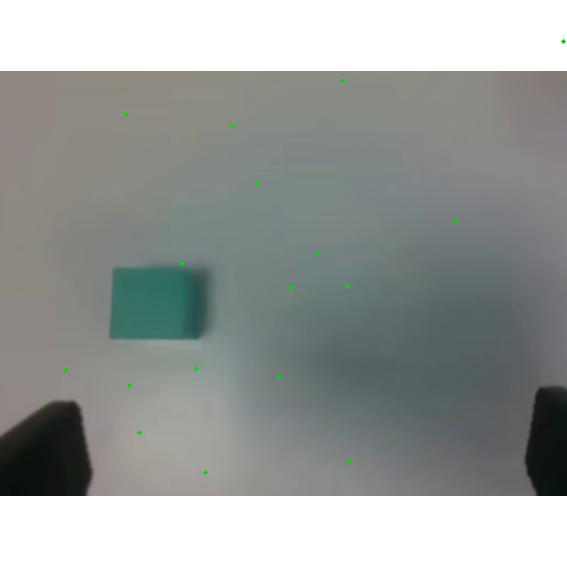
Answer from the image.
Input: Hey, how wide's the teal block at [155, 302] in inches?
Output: 2.3 in.
